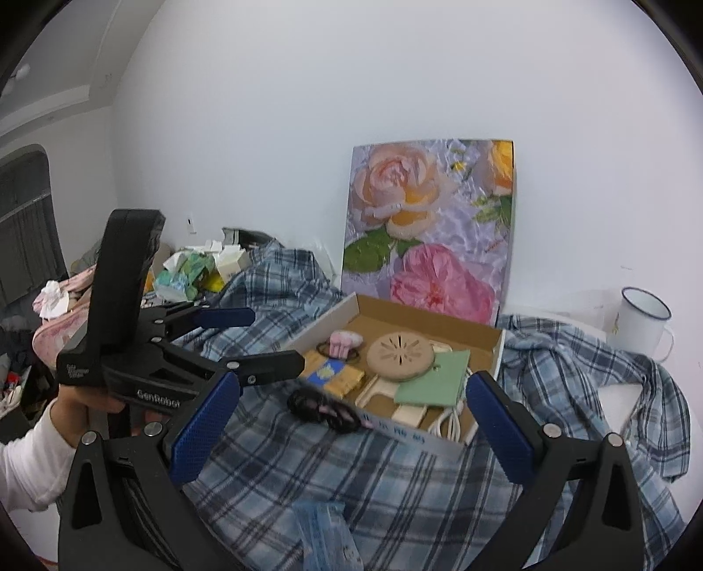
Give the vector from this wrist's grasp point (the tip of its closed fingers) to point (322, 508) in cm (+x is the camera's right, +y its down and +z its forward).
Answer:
(-2.2, 12.5, 2.6)

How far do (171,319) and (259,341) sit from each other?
240 mm

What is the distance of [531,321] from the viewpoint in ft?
1.128

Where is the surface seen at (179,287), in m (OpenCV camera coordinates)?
(-0.363, -0.013, 0.492)

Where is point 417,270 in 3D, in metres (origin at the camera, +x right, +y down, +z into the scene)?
(0.111, -0.038, 0.436)

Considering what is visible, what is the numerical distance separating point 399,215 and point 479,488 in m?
0.407

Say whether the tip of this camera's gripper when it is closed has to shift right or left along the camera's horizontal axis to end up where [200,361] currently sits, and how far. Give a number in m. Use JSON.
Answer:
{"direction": "left", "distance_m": 0.084}

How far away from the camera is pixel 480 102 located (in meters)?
0.341

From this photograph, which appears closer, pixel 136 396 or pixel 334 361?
pixel 136 396

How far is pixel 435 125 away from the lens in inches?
15.92

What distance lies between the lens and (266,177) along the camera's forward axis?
66.9cm

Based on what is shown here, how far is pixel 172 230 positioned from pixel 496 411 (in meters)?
1.495

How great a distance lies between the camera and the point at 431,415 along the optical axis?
26.0 centimetres

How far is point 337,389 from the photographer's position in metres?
0.287

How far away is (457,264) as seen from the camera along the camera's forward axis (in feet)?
1.290

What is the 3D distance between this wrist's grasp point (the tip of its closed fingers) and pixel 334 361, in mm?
209

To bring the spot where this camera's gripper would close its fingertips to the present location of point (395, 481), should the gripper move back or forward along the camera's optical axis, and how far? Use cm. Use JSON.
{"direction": "forward", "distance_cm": 6.8}

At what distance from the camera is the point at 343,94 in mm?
463

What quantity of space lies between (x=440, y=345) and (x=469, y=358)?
0.186 ft

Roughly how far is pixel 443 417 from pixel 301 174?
1.939 feet

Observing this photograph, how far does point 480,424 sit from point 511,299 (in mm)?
448

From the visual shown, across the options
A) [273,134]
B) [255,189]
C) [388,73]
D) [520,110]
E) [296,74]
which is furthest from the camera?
[255,189]

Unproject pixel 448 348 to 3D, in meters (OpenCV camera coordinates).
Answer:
(0.133, 0.075, 0.344)

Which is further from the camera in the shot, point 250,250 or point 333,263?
point 250,250

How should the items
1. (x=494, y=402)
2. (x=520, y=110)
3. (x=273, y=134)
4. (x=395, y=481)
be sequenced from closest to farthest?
1. (x=494, y=402)
2. (x=395, y=481)
3. (x=520, y=110)
4. (x=273, y=134)

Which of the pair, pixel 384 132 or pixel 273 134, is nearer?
pixel 384 132

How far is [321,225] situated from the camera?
2.076 ft
